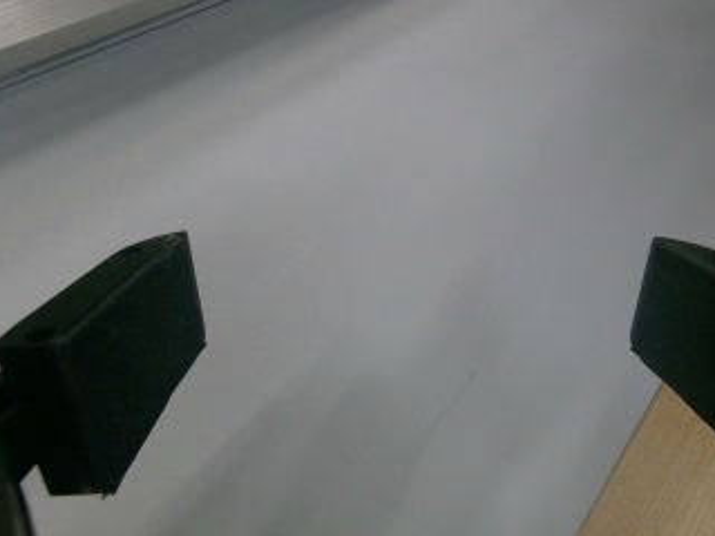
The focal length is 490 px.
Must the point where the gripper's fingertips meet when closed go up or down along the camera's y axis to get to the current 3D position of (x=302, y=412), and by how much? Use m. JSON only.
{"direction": "down", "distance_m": 0.038}

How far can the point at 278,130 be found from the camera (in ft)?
0.647

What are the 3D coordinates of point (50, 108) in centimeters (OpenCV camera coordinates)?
(-12.0, -6.3, 19.6)

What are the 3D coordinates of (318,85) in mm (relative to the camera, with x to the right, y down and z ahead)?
(-17, -80, 215)

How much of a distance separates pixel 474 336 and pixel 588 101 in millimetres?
144

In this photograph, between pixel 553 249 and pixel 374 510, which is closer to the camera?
pixel 374 510

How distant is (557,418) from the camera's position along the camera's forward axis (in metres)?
0.136

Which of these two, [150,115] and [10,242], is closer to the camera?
[10,242]

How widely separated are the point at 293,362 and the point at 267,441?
0.023 meters

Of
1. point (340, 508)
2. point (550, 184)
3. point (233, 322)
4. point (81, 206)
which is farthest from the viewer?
point (550, 184)

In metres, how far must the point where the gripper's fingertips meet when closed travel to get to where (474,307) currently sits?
0.052

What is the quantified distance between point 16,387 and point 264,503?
0.239ft

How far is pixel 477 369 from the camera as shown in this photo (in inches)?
5.66

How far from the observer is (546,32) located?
25.3cm

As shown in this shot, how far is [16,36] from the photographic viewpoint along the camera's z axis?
0.641 feet

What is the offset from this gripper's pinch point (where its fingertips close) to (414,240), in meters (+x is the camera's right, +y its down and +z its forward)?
(0.004, -0.012, 0.059)

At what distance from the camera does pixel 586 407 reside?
13.9 centimetres

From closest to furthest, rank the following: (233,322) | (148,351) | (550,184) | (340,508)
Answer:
(148,351), (340,508), (233,322), (550,184)

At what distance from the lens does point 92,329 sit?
0.070 m

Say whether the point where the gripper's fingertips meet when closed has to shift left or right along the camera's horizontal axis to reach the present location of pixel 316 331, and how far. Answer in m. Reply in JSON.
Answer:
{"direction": "left", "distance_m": 0.028}

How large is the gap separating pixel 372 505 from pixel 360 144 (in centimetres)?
13.3

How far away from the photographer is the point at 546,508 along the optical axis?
0.123 metres

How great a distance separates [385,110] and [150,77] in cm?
10.1

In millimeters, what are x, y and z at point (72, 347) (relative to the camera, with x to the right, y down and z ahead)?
(-38, 11, 66)

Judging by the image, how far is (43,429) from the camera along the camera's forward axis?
6.7 cm

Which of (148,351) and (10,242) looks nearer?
(148,351)

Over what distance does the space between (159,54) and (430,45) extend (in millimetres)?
126
